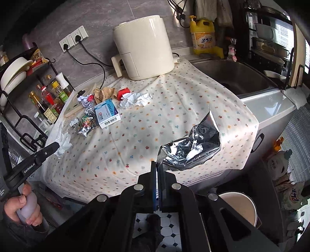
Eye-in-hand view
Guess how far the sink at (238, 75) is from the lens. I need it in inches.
About 17.8 inches.
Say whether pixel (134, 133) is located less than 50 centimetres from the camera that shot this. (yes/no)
yes
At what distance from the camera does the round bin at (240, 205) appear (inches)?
12.5 inches from the camera.
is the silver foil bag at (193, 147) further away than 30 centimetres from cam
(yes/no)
no
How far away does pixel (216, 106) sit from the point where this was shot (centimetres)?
Its depth is about 25.9 centimetres.
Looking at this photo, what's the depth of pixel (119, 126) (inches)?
About 12.3 inches from the camera.
